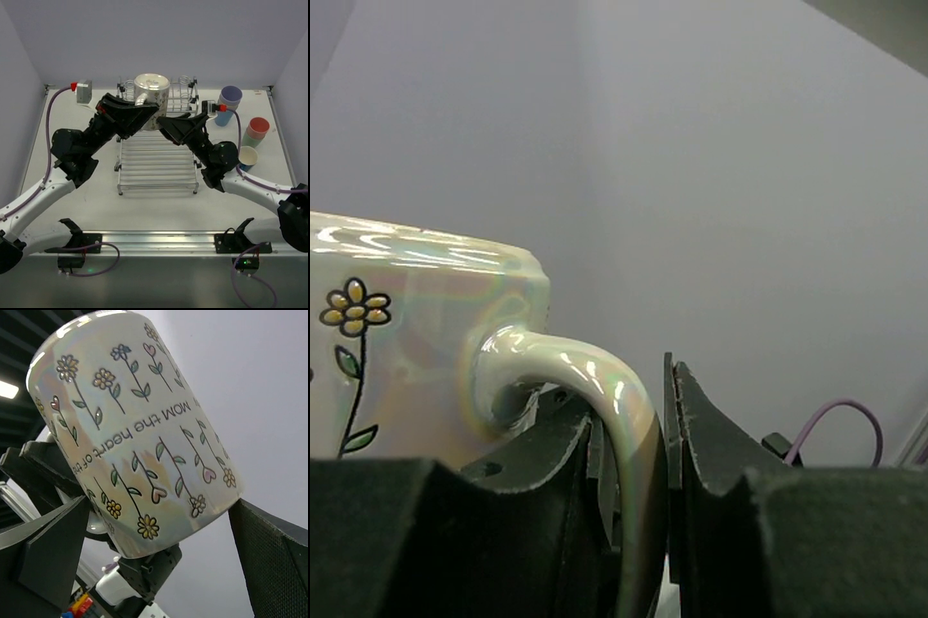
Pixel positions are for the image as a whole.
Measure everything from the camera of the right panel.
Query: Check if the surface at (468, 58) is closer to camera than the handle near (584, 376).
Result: No.
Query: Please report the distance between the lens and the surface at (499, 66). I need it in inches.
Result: 29.1 inches.
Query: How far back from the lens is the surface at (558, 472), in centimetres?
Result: 7.6 centimetres.
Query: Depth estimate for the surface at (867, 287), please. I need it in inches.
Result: 27.7 inches.
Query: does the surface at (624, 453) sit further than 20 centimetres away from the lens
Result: No.
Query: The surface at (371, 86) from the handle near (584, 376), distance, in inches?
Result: 32.7 inches.
